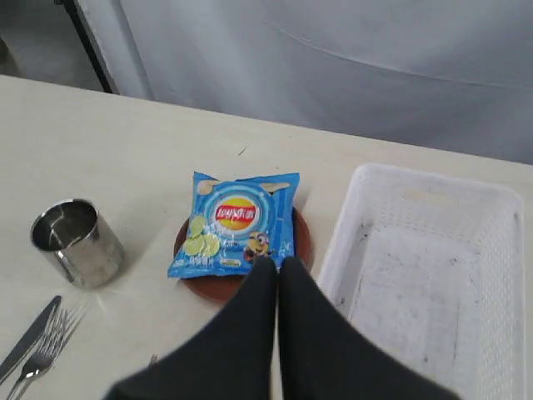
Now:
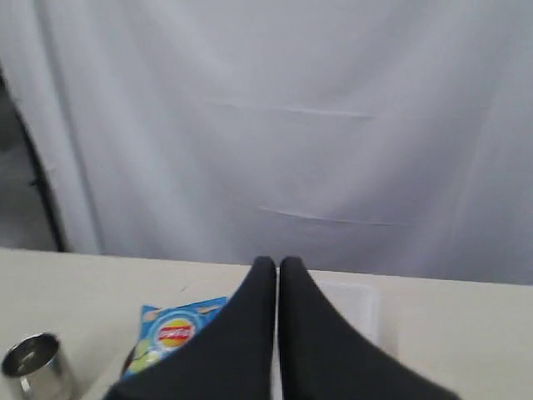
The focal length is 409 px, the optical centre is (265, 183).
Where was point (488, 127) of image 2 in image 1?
out of view
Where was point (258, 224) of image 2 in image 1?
[324, 73]
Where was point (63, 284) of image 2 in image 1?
[103, 131]
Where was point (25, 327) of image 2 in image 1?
[63, 179]
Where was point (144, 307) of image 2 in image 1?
[197, 174]
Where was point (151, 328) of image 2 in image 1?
[207, 203]
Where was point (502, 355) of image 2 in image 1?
out of view
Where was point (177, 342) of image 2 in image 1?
[239, 225]
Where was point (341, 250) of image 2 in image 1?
[421, 112]
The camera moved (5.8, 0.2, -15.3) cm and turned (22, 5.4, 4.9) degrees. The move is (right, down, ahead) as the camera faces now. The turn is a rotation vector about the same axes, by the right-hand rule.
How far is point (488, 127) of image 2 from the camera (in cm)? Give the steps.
In image 1: out of view, so can't triangulate
Depth by eye: about 86.0 cm
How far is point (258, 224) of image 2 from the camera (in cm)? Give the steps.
In image 1: (324, 73)
Lens distortion: small
Corrected for the turn = (324, 73) rotated by (-22, -5.4, -4.9) degrees = (281, 230)
Shift in x = 281 - 258 = 23 px
Pixels from centre = 281 - 265 = 16 px
Depth = (focal length * move right - pixels from centre * move ahead) / shift = (409 * 5.8 - 16 * (-15.3)) / 23 = (2372.2 - (-244.8)) / 23 = 2617 / 23 = 113.8 cm
